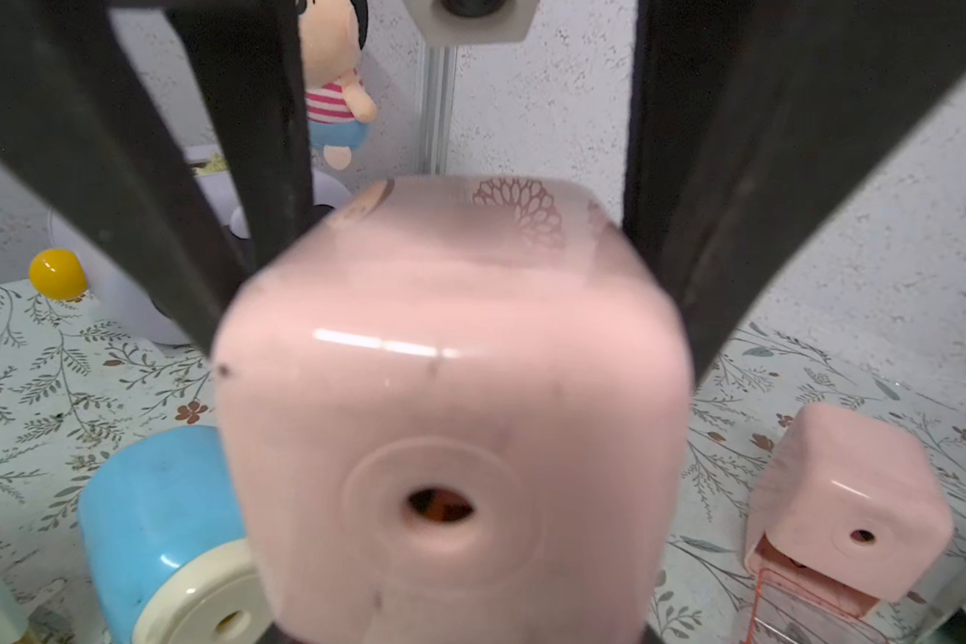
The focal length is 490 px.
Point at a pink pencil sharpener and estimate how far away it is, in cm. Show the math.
Position in the image: (850, 525)
Edge pixels: (817, 594), (889, 424)
Size in pixels = sqrt((889 - 817)^2 + (594 - 424)^2) = 185 px
Actual size: about 8.5 cm
Depth = focal length * actual size / size in pixels = 490 * 8.5 / 185 = 22.5 cm
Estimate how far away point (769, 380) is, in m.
0.41
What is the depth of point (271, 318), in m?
0.05
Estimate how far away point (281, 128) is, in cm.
8.1
